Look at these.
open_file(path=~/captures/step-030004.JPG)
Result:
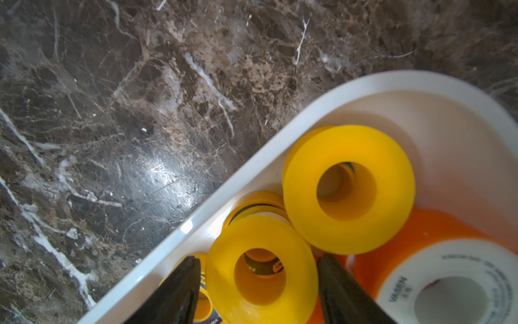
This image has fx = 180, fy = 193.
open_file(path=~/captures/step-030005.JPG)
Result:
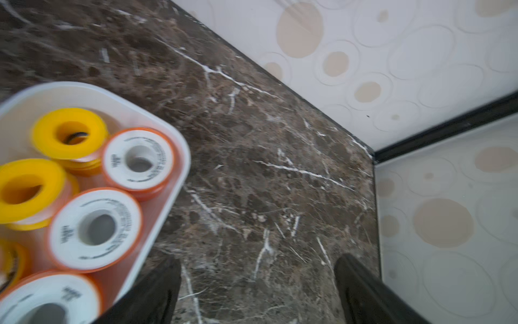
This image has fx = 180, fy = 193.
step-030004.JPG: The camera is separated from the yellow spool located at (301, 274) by 9.0 cm.
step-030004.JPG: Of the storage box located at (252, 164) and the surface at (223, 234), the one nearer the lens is the storage box located at (252, 164).
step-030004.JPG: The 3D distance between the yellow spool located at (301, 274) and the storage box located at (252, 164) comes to 6.2 cm.
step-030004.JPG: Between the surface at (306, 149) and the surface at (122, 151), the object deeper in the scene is the surface at (122, 151).
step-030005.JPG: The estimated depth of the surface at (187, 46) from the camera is 36.5 cm.
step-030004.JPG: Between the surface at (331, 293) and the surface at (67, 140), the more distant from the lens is the surface at (67, 140).
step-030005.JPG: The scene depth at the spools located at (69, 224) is 16.5 cm.
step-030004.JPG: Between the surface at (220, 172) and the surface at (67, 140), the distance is 12.1 cm.
